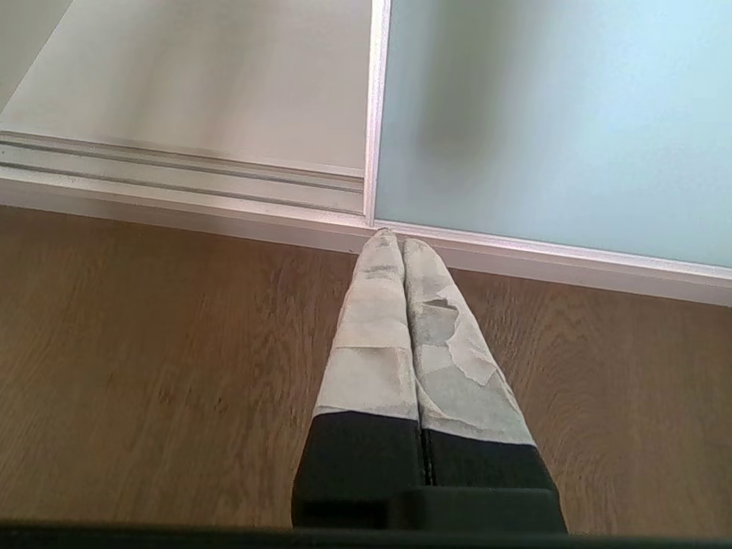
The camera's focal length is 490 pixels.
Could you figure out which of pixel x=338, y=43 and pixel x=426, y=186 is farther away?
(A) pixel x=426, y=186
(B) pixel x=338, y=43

B

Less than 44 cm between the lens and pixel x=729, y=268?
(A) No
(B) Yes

A

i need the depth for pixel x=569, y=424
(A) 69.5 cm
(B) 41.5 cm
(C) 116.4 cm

A

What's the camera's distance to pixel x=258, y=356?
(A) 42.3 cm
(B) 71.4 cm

B

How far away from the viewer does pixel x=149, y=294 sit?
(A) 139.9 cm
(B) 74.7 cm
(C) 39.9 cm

B

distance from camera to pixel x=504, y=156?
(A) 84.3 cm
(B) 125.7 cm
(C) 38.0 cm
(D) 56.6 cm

D

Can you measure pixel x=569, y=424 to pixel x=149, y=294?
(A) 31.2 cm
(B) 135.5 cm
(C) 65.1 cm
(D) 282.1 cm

C

